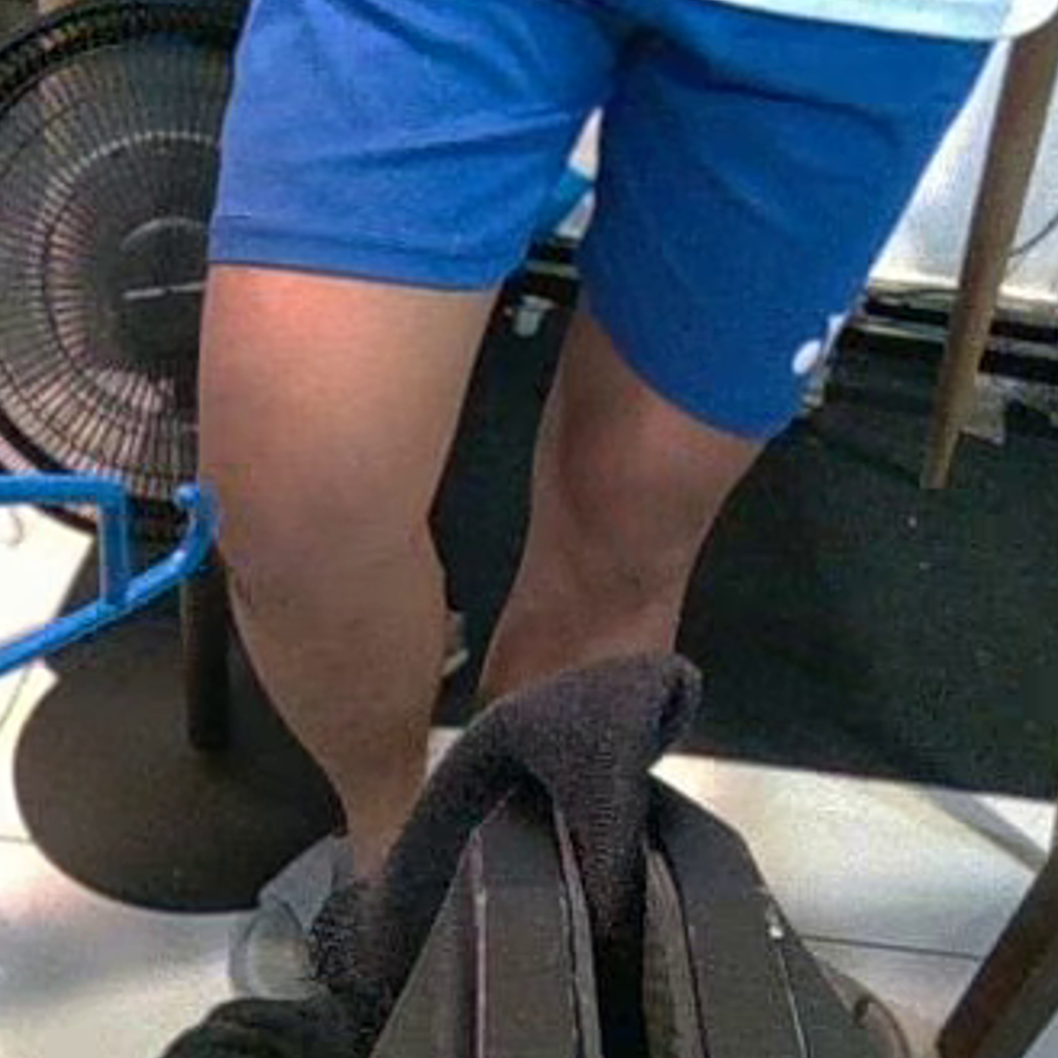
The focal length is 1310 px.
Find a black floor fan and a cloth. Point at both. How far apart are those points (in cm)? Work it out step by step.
Black floor fan: at (59, 184), depth ≈ 76.2 cm
Cloth: at (432, 43), depth ≈ 50.4 cm
Difference in the image plane ≈ 22.7 cm
Depth difference = 76.2 - 50.4 = 25.8 cm
Distance = √(difference in the image plane² + depth difference²) = √(22.7² + 25.8²) = 34.4 cm
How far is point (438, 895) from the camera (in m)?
0.108
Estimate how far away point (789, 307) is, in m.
0.593
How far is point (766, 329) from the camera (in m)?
0.598
